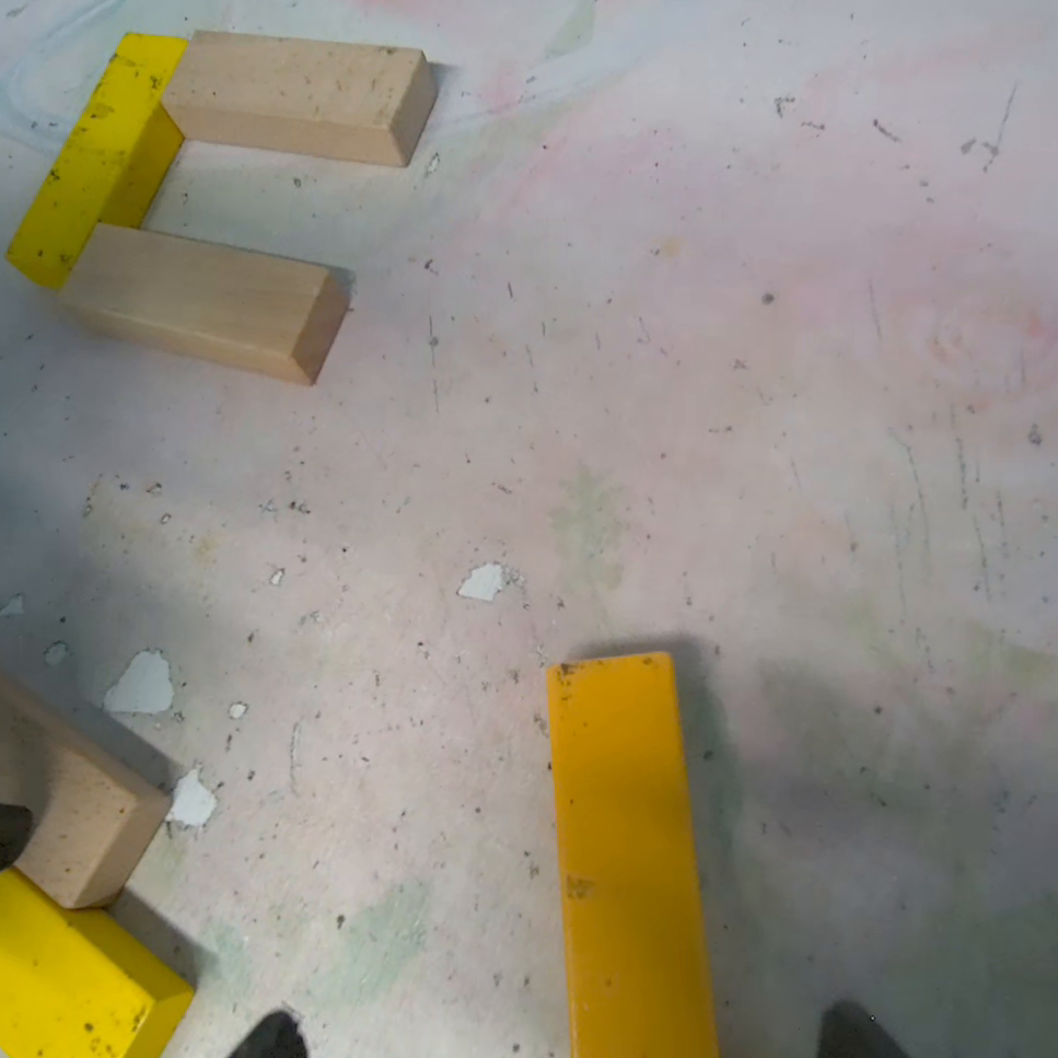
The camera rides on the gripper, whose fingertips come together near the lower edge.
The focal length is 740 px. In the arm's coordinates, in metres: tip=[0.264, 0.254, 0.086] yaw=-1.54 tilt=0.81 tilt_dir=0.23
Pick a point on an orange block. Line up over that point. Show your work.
Orange block: at (623, 848)
Spot straight below the gripper: (604, 981)
Error right in the picture ≈ 0.005 m
Error up in the picture ≈ 0.024 m
Picture right, in the arm's axes = (cos(yaw), sin(yaw)) = (cos(-1.54), sin(-1.54)) = (0.031, -1.000)
Picture up, in the arm's axes = (-sin(yaw), cos(yaw)) = (1.000, 0.031)
Move = error right × picture right + error up × picture up = 0.005 × (0.031, -1.000) + 0.024 × (1.000, 0.031) = (0.024, -0.004) m
New position = tip + move = (0.264, 0.254) + (0.024, -0.004) = (0.288, 0.250) m
Distance to move = √(0.024² + (-0.004)²) = 0.024 m
Lined up before moving (within 0.02 m)? 0.024 ≥ 0.02, so no
